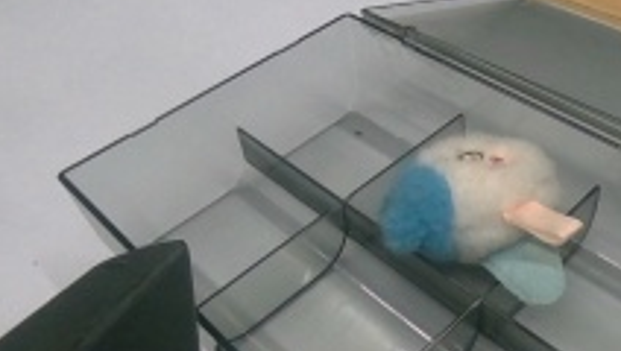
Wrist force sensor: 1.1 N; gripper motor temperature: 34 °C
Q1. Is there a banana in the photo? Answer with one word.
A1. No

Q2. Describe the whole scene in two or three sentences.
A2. A transparent, grey-tinted plastic box with dividers sits open on a pale surface. A fluffy white and blue toy with small pink and pale teal parts rests on the dividers. A dark gripper finger shows at the lower left.

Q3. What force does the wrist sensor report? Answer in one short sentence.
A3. The wrist force sensor reads 1.1 N.

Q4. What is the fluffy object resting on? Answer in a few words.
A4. The dividers of a clear plastic box.

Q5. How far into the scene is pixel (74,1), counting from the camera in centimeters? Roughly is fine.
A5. About 41 cm.

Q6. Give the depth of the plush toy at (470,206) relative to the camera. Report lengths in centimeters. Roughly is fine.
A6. It's roughly 17 cm from the lens.

